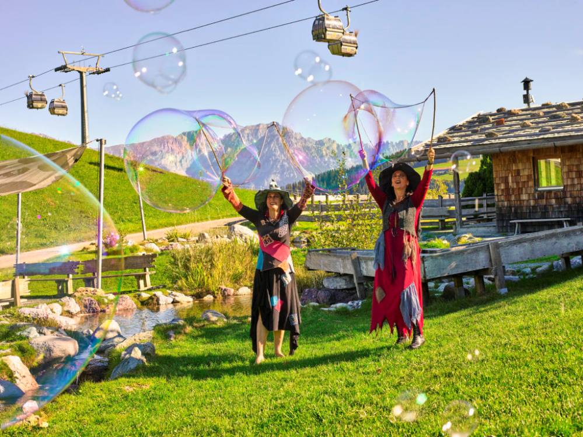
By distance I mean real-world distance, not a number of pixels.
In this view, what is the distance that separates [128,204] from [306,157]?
92.4 ft

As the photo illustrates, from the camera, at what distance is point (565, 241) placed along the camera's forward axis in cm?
933

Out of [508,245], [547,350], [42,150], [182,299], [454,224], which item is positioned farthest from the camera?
[42,150]

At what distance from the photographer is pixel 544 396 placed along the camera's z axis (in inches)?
148

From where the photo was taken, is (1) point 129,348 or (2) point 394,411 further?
(1) point 129,348

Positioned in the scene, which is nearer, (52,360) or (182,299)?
(52,360)

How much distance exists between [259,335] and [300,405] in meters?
1.73

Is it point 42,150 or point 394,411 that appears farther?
point 42,150

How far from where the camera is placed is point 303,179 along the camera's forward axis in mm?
6566

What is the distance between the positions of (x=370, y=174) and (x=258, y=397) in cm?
266

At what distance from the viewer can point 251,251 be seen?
15.6m

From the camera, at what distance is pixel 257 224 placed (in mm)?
6028

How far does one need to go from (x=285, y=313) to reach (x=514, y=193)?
1251cm

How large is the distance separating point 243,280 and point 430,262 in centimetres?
660

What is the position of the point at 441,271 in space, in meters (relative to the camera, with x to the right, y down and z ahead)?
(2.17, 0.76, 8.35)

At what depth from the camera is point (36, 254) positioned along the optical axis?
411cm

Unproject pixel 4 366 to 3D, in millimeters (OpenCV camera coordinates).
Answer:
(-2452, 1261, 4931)

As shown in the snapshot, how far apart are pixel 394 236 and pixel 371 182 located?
622mm

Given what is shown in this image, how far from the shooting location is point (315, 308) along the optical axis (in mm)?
9851

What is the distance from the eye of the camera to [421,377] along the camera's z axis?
4.56m

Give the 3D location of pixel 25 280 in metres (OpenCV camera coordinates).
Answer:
(-1.97, 0.46, 4.27)

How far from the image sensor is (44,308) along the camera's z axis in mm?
4685

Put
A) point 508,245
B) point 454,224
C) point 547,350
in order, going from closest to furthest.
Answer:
point 547,350 < point 508,245 < point 454,224
